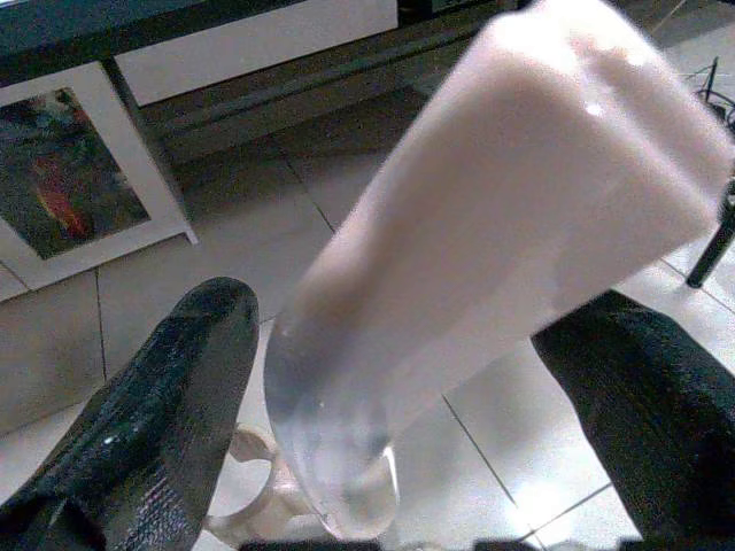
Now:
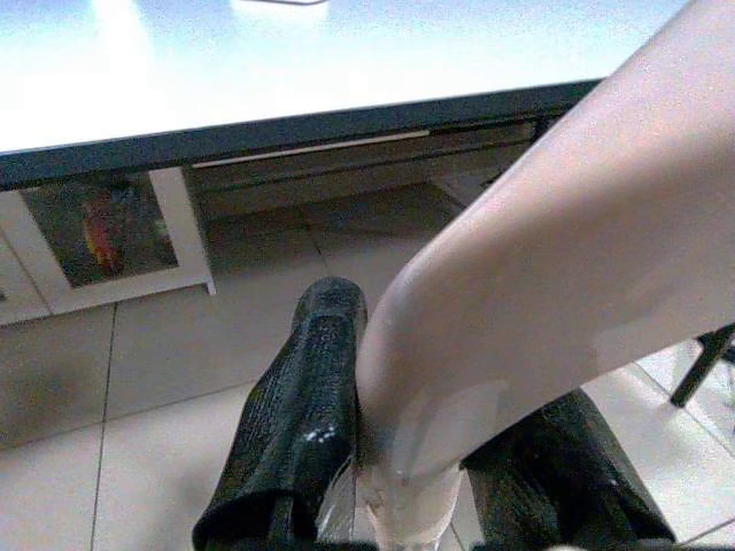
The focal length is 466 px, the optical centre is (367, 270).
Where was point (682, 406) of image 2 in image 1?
[699, 286]
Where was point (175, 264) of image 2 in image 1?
[146, 217]
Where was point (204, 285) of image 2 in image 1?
[184, 234]
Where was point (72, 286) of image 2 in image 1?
[43, 257]
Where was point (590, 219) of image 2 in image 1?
moved
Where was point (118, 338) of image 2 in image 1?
[105, 303]
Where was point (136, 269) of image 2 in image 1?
[106, 229]
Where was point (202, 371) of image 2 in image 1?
hidden
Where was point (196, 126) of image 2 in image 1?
out of view
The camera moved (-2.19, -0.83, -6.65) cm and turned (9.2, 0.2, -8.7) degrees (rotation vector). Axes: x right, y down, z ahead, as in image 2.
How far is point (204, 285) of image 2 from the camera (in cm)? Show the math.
Same point in image 1: (184, 234)
Lens distortion: small
Without the rotation = (184, 234) rotated by (-9.2, -0.2, 8.7) degrees = (185, 281)
Parallax in x = 185 − 204 = -19 px
Pixels from centre = 185 − 367 = -182 px
Depth = (focal length × move right − pixels from centre × move ahead) / parallax = (466 × (-2.19) − (-182) × (-6.65)) / (-19) = (-1020.54 − 1210.3) / (-19) = -2230.84 / (-19) = 117.4 cm
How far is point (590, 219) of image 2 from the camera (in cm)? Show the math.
Same point in image 1: it moved, so can't triangulate
Depth by eye ≈ 6.4 cm
